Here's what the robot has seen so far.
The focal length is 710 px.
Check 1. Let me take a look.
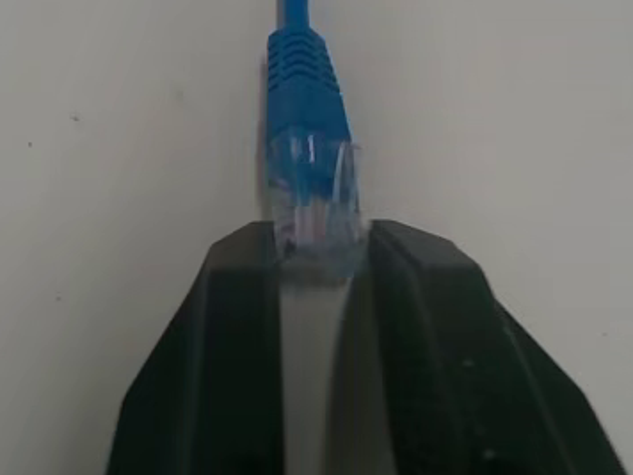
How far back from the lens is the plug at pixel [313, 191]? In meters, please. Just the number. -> 0.097
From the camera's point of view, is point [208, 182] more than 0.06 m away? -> Yes.
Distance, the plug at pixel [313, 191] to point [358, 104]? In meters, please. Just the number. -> 0.022
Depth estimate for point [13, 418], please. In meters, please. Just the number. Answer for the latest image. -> 0.093
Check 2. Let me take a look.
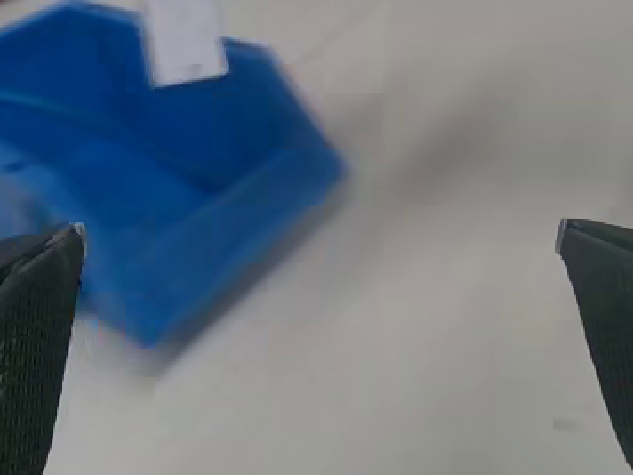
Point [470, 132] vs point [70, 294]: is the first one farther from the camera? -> Yes.
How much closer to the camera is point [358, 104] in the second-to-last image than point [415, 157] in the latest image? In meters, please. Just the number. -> 0.250
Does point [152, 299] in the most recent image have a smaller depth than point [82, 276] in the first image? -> No.
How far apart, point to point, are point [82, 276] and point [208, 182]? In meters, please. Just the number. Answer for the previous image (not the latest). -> 0.023
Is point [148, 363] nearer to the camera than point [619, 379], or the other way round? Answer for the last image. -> point [619, 379]
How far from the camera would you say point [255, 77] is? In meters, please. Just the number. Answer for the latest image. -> 0.293
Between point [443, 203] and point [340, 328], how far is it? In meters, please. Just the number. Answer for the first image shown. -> 0.025
